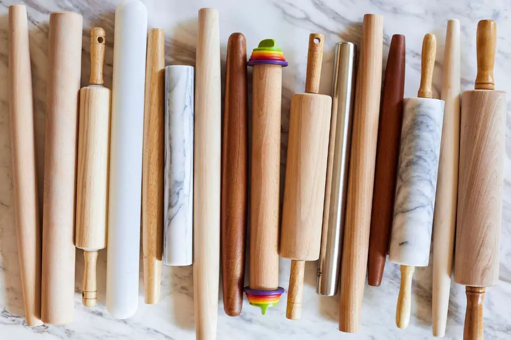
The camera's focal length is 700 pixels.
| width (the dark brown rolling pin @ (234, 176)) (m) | 0.04 |
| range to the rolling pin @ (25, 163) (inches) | 43 |
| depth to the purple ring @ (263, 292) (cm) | 108 |
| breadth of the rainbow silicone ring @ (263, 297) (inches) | 2 |
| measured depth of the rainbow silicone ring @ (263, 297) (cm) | 108 |
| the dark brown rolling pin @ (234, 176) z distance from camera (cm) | 109 |
